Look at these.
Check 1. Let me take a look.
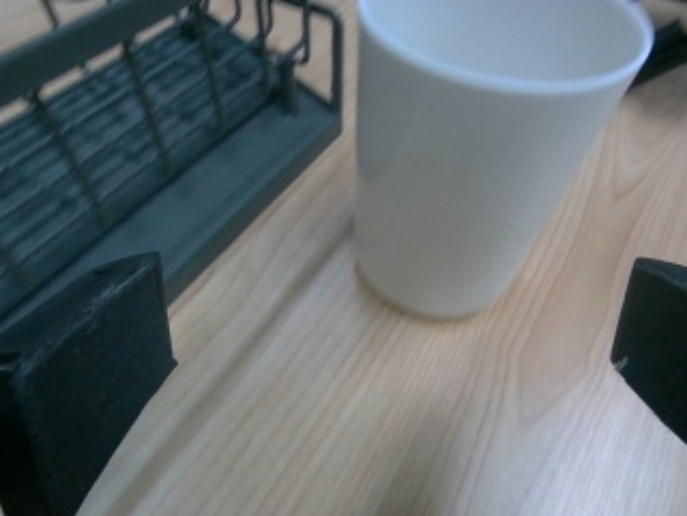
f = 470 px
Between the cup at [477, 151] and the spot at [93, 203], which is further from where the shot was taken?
spot at [93, 203]
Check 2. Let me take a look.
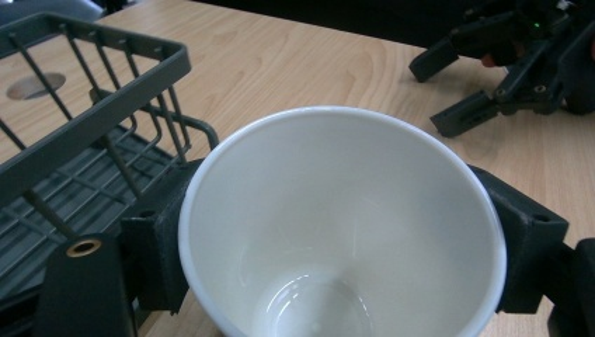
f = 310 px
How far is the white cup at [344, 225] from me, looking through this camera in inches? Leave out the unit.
4
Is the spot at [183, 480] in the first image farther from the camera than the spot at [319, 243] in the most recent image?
yes
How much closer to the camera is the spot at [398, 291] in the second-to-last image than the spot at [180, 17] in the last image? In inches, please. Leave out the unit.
9
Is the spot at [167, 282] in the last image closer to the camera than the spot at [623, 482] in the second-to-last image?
yes
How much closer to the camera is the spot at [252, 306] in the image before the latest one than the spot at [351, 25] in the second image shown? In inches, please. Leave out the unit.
38
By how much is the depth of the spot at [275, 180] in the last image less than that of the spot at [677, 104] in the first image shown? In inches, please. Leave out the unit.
7
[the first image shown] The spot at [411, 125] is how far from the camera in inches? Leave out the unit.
4
